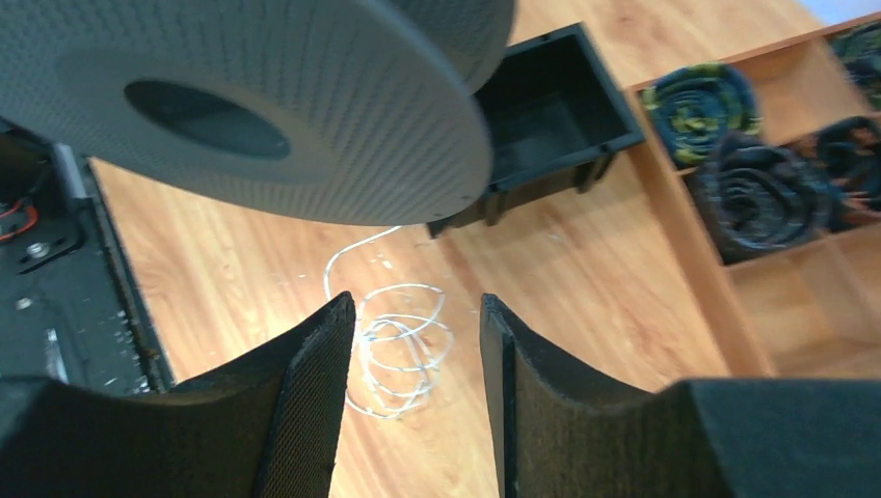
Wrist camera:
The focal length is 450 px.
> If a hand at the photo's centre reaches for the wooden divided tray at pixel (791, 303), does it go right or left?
Right
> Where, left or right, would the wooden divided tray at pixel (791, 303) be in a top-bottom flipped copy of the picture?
Right
